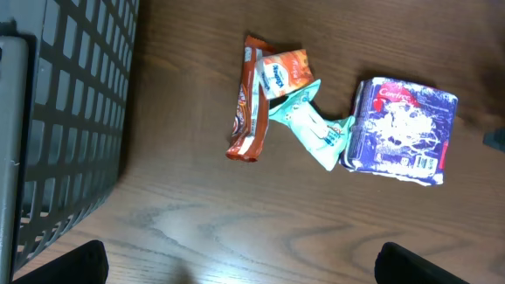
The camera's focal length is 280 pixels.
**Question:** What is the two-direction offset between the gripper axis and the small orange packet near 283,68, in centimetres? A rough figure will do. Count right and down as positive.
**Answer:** (6, -1)

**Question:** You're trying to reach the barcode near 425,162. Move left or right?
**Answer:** right

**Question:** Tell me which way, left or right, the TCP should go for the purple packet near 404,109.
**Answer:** right

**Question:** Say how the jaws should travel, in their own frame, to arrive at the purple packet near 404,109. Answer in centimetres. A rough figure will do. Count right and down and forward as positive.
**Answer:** (21, 3, 28)

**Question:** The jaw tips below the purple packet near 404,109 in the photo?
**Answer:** yes

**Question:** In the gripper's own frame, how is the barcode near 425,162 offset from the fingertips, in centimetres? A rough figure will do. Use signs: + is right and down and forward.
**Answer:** (24, 9, 25)

